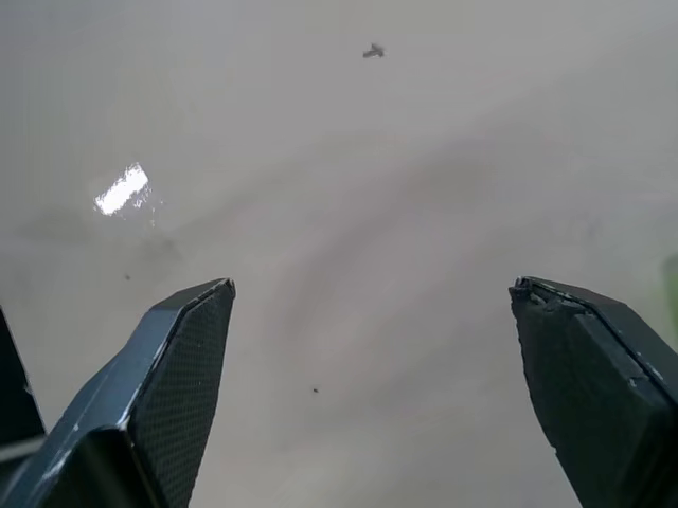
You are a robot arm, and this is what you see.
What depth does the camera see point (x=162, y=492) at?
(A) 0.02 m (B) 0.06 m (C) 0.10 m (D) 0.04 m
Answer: (B)
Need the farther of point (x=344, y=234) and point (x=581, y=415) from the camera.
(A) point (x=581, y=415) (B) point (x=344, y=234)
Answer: (B)
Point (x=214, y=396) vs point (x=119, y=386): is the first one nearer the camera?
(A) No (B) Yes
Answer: (A)
